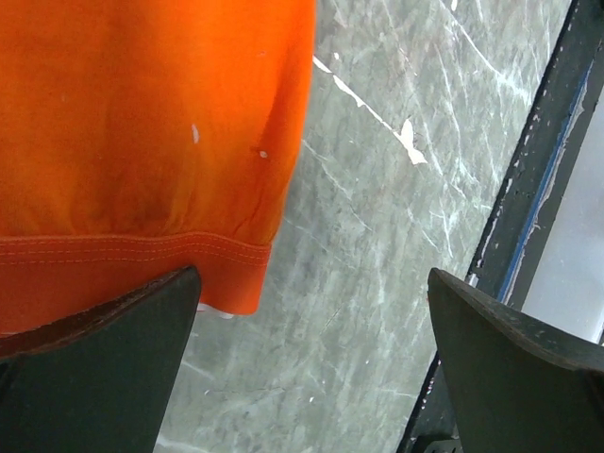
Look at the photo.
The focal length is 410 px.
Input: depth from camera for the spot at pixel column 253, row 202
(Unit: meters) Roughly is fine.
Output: 0.16 m
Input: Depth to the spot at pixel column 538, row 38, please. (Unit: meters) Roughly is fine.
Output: 0.29 m
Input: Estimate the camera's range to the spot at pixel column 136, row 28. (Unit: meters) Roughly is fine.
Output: 0.12 m
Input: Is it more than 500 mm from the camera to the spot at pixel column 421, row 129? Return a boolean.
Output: false
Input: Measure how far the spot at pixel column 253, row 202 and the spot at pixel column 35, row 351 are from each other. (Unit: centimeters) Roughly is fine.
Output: 10 cm
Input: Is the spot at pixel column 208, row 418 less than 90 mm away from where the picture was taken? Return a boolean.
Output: false
